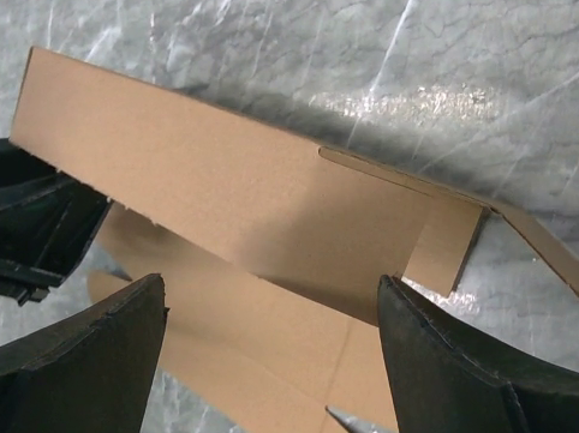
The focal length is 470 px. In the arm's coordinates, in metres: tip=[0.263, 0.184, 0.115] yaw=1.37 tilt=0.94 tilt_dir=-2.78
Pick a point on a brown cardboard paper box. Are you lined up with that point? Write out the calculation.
Brown cardboard paper box: pixel (246, 200)
Spot straight below the gripper: (303, 276)
Error right in the image ≈ -0.027 m
Error up in the image ≈ 0.025 m
Image right, in the arm's axes = (cos(yaw), sin(yaw)) = (cos(1.37), sin(1.37)) = (0.199, 0.980)
Image up, in the arm's axes = (-sin(yaw), cos(yaw)) = (-0.980, 0.199)
Move = error right × image right + error up × image up = -0.027 × (0.199, 0.980) + 0.025 × (-0.980, 0.199) = (-0.030, -0.021) m
New position = tip + move = (0.263, 0.184) + (-0.030, -0.021) = (0.233, 0.163) m
Distance to move = √((-0.030)² + (-0.021)²) = 0.037 m
Lined up (within 0.02 m)? 0.037 ≥ 0.02, so no
